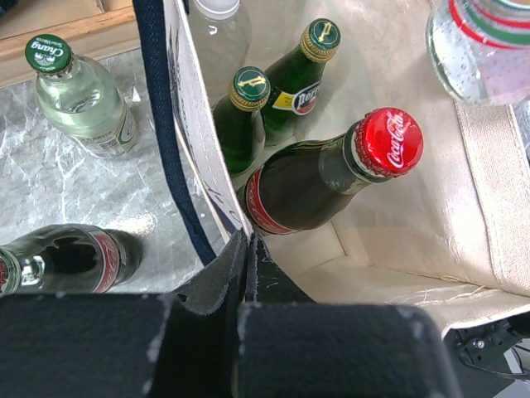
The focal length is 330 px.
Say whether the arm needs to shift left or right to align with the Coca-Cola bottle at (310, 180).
right
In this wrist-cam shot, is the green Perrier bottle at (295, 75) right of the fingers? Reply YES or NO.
YES
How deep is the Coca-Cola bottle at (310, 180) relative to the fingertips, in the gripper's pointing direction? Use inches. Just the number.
1.5
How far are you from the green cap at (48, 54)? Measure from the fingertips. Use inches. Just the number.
7.3
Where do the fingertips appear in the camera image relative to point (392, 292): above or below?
above
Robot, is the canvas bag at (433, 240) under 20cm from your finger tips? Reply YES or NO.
YES
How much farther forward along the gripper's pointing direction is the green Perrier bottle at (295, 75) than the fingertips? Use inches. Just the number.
6.9
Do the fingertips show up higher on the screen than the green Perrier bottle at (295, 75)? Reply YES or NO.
NO
